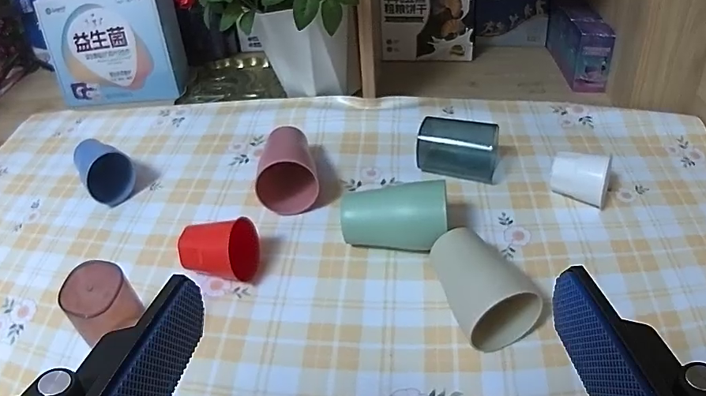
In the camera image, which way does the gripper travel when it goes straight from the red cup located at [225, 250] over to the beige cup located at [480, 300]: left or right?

Right

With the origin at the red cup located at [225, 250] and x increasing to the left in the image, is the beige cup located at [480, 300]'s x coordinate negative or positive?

Negative

